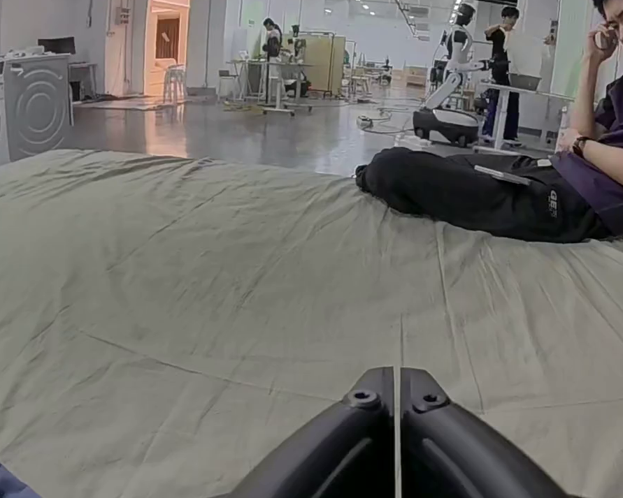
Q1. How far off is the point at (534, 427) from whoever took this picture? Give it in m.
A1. 0.303 m

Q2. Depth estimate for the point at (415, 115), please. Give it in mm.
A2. 3984 mm

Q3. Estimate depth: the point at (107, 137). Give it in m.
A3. 4.182 m

